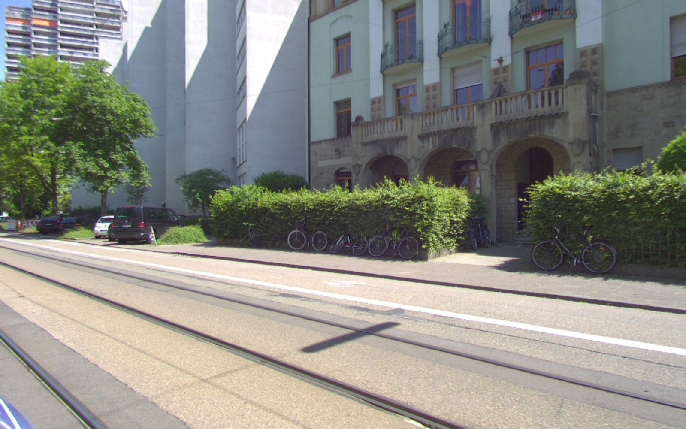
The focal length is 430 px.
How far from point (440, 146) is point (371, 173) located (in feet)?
16.1

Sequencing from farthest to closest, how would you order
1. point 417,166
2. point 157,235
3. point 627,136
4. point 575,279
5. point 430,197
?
1. point 157,235
2. point 417,166
3. point 627,136
4. point 430,197
5. point 575,279

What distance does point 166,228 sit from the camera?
2276 cm

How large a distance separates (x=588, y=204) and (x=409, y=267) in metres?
4.34

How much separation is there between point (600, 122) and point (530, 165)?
3512 millimetres

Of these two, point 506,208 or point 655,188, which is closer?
point 655,188

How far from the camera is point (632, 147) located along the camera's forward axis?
14.0 metres

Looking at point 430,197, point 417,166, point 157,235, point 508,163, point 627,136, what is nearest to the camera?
point 430,197

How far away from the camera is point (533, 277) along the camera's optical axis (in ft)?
29.3

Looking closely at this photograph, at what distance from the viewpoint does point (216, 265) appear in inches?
508

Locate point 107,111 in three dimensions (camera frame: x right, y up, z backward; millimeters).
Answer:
(-15372, 6541, -28131)

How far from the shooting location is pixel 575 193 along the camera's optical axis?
31.7ft

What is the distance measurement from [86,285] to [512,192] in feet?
45.6

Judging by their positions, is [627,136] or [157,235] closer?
[627,136]

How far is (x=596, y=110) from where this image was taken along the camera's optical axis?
45.7 ft

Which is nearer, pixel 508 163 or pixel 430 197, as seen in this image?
pixel 430 197

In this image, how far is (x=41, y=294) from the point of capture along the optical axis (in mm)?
8007

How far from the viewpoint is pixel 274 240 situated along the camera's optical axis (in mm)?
17170

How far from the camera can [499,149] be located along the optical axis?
1495 centimetres

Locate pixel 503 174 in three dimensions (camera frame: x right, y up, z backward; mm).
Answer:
(6168, 1485, -16319)

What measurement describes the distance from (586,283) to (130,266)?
11.6 metres

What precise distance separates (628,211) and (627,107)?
6.89 meters

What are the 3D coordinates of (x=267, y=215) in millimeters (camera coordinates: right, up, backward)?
(-3052, -25, -17479)
